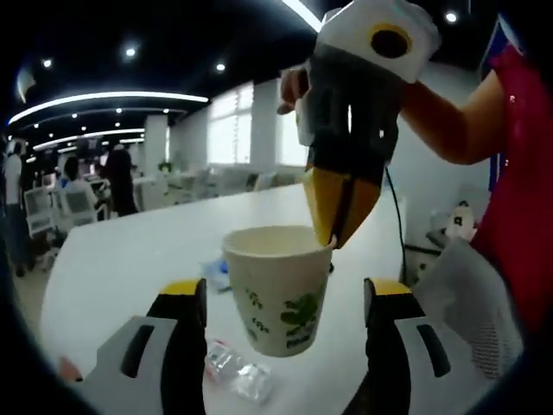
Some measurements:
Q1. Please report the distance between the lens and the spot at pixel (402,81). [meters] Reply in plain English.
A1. The distance between the lens and the spot at pixel (402,81) is 0.090 meters.

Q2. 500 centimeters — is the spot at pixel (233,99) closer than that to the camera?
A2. Yes

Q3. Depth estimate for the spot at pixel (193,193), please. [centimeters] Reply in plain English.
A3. Looking through the camera, the spot at pixel (193,193) is about 264.1 centimeters away.

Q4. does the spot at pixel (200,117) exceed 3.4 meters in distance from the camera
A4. Yes

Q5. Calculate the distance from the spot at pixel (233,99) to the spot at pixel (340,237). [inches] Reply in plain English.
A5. The distance from the spot at pixel (233,99) to the spot at pixel (340,237) is 168.0 inches.

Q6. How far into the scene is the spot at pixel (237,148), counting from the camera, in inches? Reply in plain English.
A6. From the viewpoint of this photo, the spot at pixel (237,148) is 143.4 inches away.

